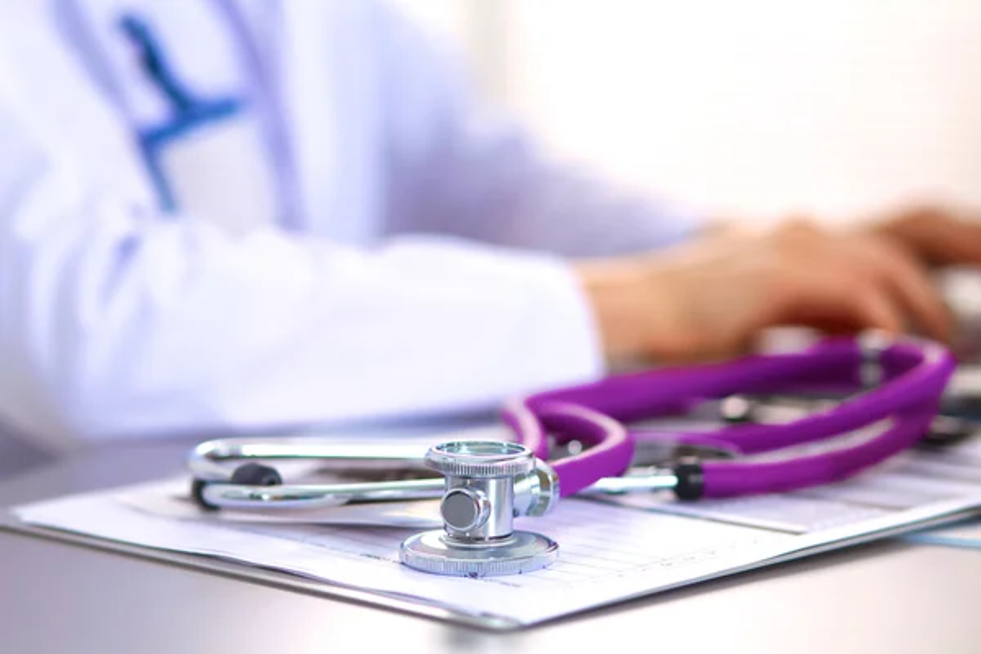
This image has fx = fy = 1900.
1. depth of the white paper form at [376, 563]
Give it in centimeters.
55.7 centimeters from the camera.
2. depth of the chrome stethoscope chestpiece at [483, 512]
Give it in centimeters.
54.5 centimeters from the camera.
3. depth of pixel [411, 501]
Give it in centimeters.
58.6 centimeters from the camera.
